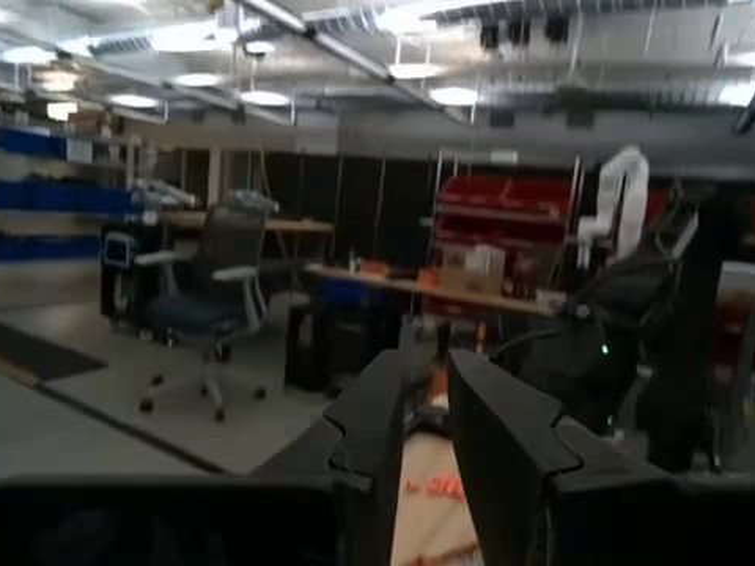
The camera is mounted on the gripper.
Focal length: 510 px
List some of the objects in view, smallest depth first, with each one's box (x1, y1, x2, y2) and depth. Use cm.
- gray office chair: [135, 208, 267, 421], 287.9 cm
- cardboard box: [439, 245, 506, 296], 294.6 cm
- blue storage bin: [316, 278, 389, 308], 358.1 cm
- red storage bin: [439, 176, 510, 206], 392.4 cm
- blue storage bin: [24, 181, 83, 212], 492.9 cm
- blue storage bin: [27, 236, 99, 261], 509.3 cm
- blue storage bin: [47, 137, 68, 160], 513.4 cm
- blue storage bin: [79, 187, 140, 215], 522.1 cm

